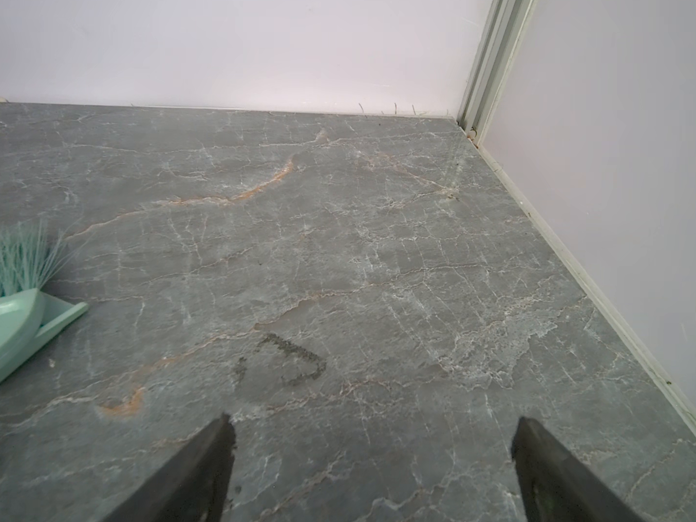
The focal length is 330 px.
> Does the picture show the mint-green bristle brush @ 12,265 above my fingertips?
Yes.
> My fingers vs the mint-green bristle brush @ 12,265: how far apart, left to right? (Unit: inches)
8.6 inches to the left.
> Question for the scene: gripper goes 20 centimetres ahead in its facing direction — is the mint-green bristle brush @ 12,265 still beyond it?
No.
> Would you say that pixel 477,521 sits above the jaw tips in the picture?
No.
